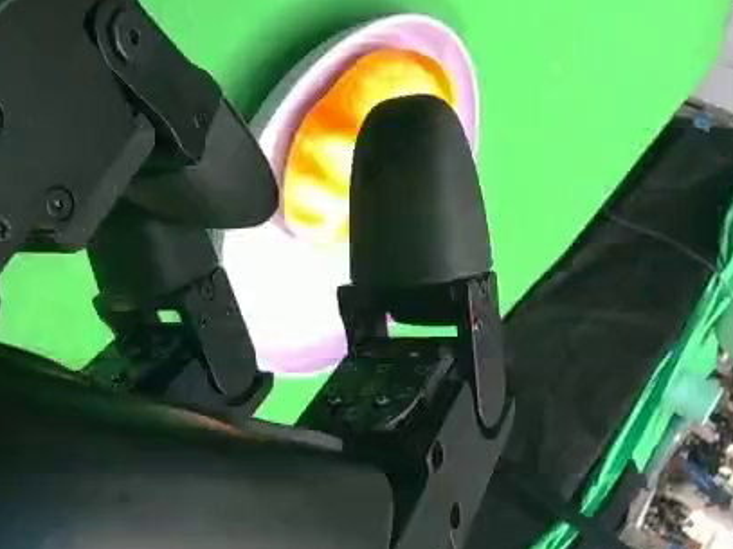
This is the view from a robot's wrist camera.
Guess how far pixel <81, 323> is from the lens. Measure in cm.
~29.0 centimeters
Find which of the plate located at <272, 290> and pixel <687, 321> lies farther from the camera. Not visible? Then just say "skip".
pixel <687, 321>
